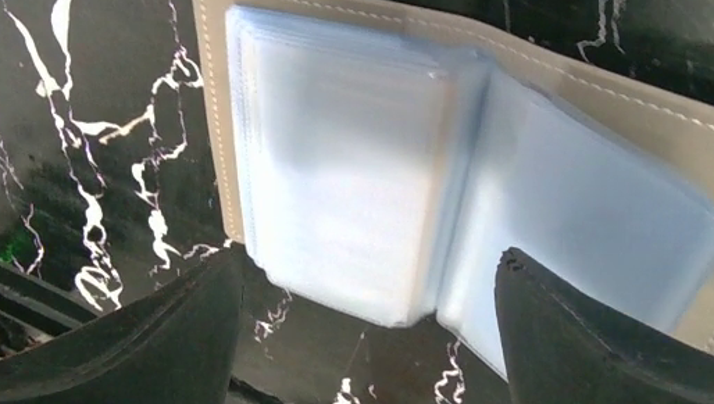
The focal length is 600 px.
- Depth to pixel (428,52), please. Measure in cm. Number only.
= 14.4
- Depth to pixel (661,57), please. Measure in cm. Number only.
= 13.2
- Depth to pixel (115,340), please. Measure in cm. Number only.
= 8.9
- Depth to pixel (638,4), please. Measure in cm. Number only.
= 12.7
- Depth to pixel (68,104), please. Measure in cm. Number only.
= 22.2
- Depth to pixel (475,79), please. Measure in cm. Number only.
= 14.1
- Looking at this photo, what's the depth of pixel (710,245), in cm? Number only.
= 11.2
